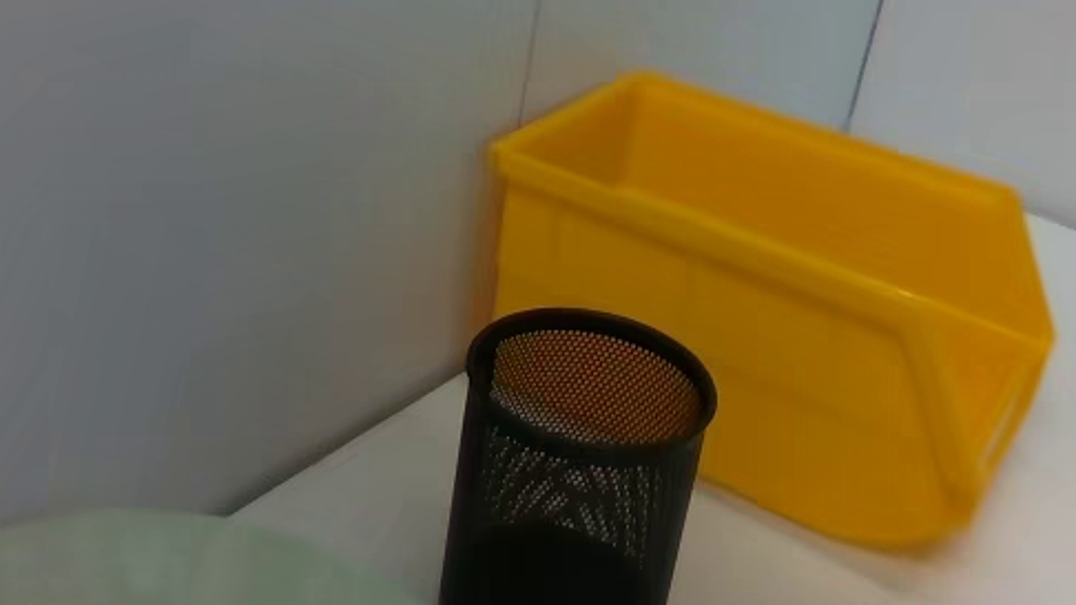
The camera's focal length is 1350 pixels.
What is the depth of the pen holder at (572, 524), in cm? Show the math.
Physical size ≈ 7.5 cm
Opposite edges: (457, 476), (681, 531)
Apparent size = √((681 − 457)² + (531 − 476)²) = 231 px
Depth = focal length × physical size / apparent size = 1350 × 7.5 / 231 = 43.8 cm
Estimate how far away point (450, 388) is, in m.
0.621
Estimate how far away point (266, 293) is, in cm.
49.3
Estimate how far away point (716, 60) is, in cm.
74.3
